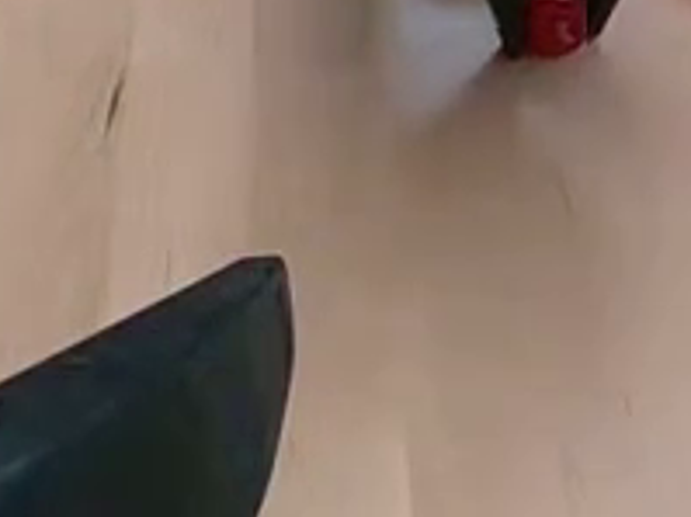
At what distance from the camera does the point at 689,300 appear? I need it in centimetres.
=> 38.5 centimetres.
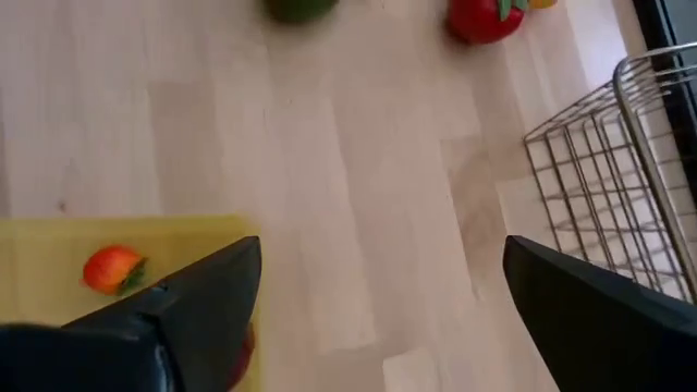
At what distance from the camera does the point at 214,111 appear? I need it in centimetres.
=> 28.4 centimetres.
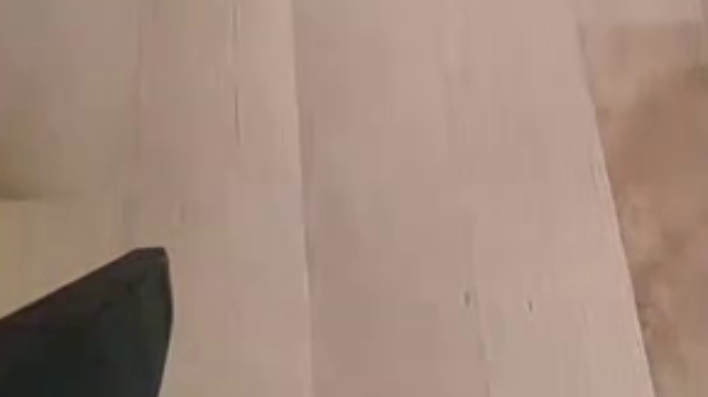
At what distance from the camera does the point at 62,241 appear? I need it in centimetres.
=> 22.6 centimetres.
